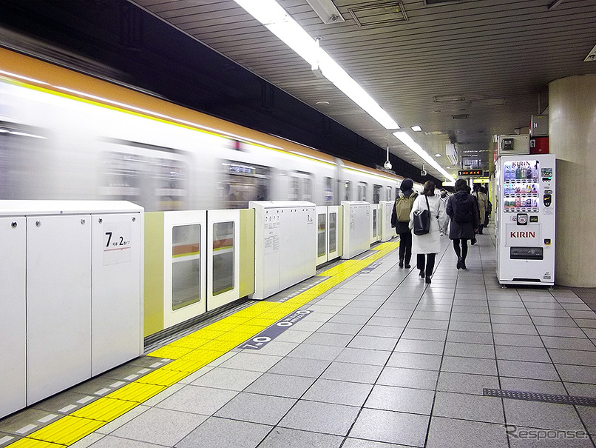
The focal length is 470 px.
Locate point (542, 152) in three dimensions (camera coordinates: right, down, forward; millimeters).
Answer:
(3712, -1078, 7117)

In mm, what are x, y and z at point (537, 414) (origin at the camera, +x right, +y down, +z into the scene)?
(1393, 1107, 2729)

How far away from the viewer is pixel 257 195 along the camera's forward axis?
637 cm

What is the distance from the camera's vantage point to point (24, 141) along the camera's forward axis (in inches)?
124

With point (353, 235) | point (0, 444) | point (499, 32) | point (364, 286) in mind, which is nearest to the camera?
point (0, 444)

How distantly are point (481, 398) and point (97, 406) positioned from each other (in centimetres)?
240

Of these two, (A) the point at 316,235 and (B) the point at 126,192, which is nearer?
(B) the point at 126,192

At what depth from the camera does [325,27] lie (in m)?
4.83

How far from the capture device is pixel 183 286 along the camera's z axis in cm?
457

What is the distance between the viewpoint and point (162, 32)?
5.55 m

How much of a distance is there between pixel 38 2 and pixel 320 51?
274cm

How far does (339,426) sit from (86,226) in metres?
2.11

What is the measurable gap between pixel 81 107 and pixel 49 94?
0.27 metres

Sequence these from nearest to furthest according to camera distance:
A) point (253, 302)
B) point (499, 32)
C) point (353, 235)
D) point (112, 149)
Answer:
1. point (112, 149)
2. point (499, 32)
3. point (253, 302)
4. point (353, 235)

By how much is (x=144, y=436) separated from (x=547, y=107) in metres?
8.34

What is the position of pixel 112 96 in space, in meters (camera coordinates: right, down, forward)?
(-1.53, -1.04, 3.85)

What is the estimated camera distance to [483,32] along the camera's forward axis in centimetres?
495

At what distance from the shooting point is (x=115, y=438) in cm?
250

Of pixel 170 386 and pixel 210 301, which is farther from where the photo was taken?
pixel 210 301

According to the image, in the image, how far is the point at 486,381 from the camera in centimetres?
325

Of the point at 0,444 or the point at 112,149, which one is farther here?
the point at 112,149

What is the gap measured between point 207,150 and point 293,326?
6.88 feet

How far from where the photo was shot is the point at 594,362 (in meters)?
3.62
